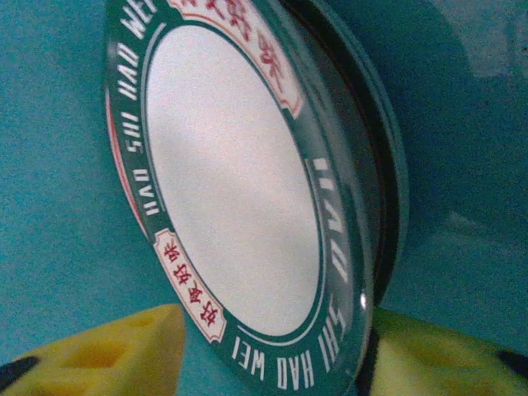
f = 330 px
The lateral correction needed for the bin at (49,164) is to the left.
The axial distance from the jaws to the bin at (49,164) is 10.8 cm.
